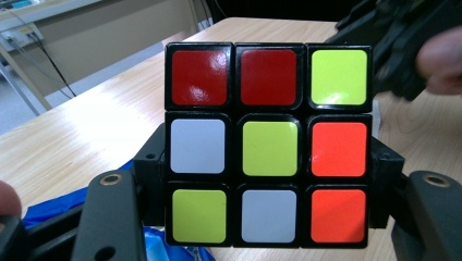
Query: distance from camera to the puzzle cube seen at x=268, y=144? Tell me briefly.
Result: 6.9 cm.
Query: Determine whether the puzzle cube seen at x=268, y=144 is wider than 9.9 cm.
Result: No
